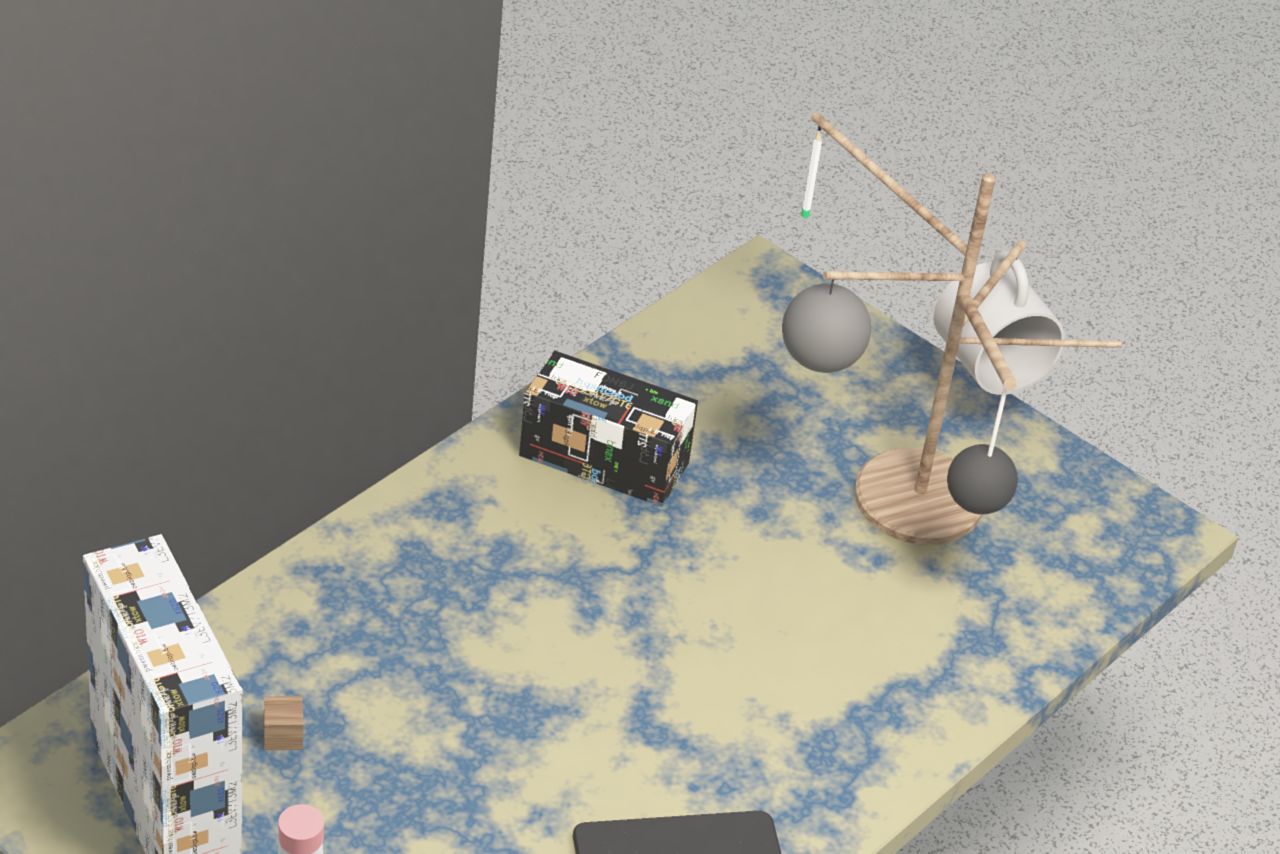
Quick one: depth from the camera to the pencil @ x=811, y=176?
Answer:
2.53m
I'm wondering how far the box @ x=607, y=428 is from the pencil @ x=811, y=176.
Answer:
0.28m
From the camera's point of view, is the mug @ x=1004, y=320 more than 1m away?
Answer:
yes
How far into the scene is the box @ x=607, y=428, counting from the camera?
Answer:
2.54m
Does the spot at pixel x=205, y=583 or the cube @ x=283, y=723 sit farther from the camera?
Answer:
the spot at pixel x=205, y=583
